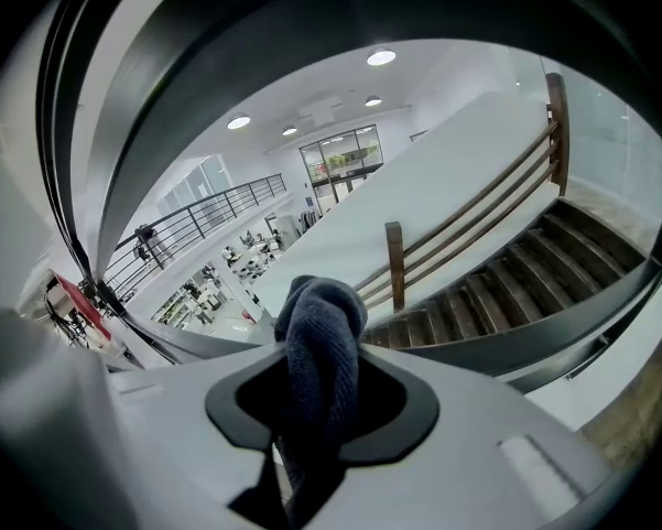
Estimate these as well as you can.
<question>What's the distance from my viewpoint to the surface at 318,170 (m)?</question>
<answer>7.004 m</answer>
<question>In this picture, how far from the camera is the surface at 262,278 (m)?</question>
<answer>2.312 m</answer>
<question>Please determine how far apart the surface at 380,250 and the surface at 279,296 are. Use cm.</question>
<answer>164.8 cm</answer>
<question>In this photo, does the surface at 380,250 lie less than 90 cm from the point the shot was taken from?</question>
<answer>nope</answer>
